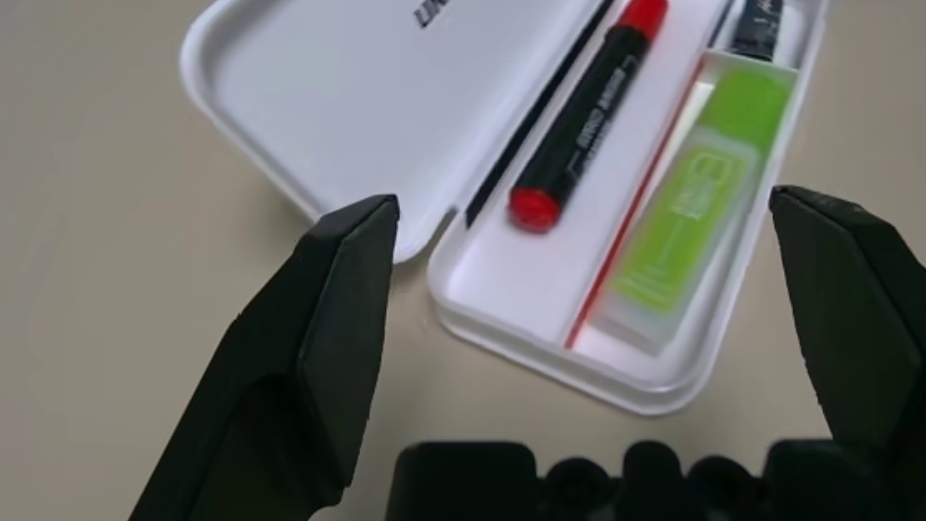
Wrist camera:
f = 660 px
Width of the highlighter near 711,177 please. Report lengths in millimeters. 25 mm.
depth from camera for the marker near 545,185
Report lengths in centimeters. 21 cm.
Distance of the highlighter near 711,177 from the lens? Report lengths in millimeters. 217 mm.
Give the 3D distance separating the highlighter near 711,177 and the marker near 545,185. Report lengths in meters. 0.06 m.
